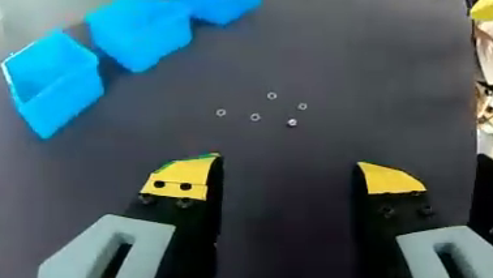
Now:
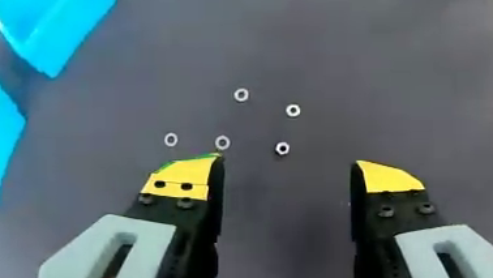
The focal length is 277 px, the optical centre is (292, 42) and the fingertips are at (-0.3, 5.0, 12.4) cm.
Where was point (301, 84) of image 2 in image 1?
[311, 108]
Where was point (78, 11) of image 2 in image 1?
[163, 36]
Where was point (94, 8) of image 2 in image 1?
[175, 39]
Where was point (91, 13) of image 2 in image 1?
[173, 42]
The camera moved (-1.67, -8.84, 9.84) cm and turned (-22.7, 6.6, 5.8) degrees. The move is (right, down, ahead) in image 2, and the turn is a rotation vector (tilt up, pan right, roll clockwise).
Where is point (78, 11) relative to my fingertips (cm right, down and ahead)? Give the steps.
Same point in image 1: (163, 36)
Lens distortion: too large to triangulate
Estimated depth ≈ 19.9 cm
Right of the camera ≈ -19.8 cm
Down from the camera ≈ -2.9 cm
Offset = (right, down, depth) − fingertips = (-19.8, -2.9, 19.9) − (-0.3, 5.0, 12.4) = (-19.5, -7.9, 7.5) cm
Between the fingers? no
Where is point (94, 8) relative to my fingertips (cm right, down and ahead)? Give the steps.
Same point in image 1: (175, 39)
Lens distortion: too large to triangulate
Estimated depth ≈ 21.8 cm
Right of the camera ≈ -19.3 cm
Down from the camera ≈ -3.3 cm
Offset = (right, down, depth) − fingertips = (-19.3, -3.3, 21.8) − (-0.3, 5.0, 12.4) = (-19.0, -8.3, 9.4) cm
Between the fingers? no
